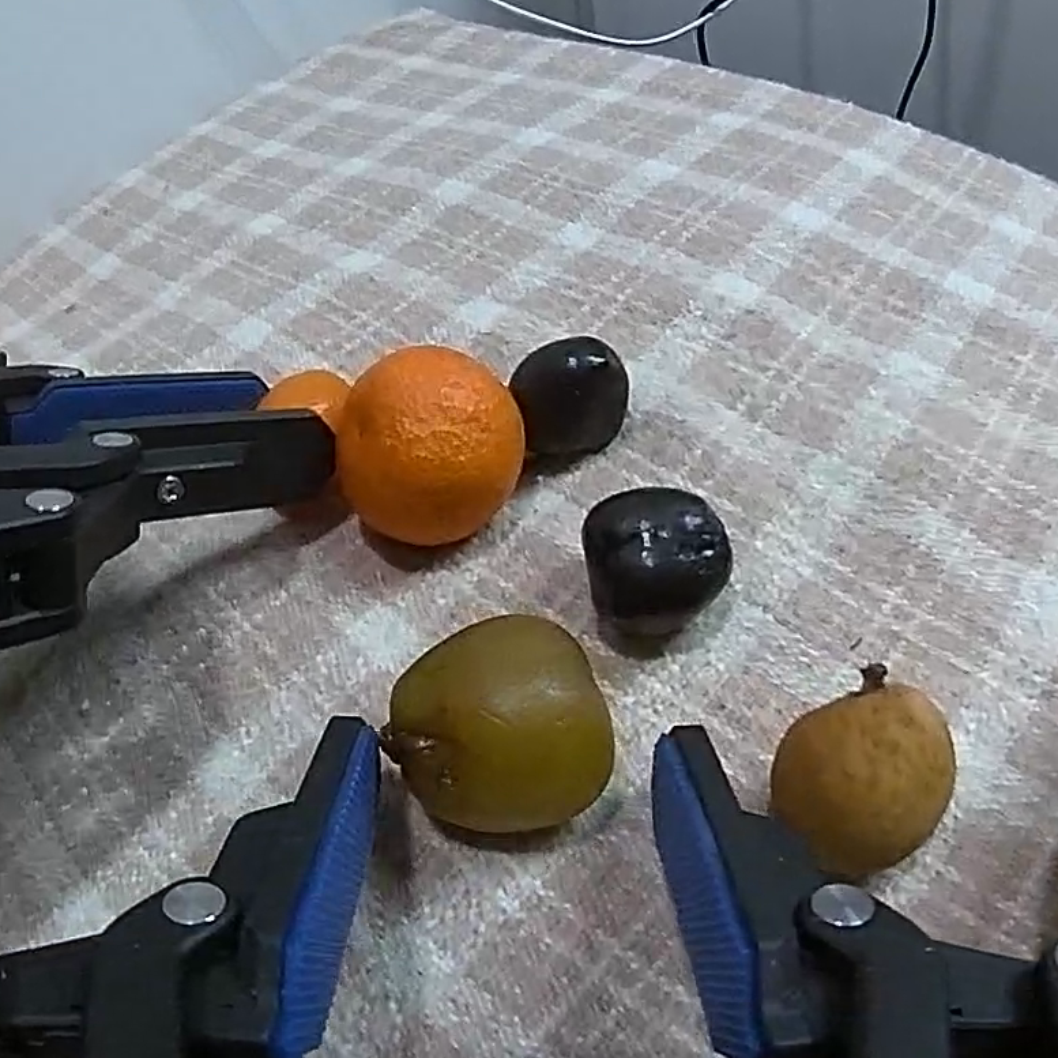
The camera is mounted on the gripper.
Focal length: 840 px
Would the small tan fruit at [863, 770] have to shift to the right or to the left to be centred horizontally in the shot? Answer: left
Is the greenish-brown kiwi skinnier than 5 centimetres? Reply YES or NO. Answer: YES
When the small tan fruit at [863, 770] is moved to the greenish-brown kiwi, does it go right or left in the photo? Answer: left
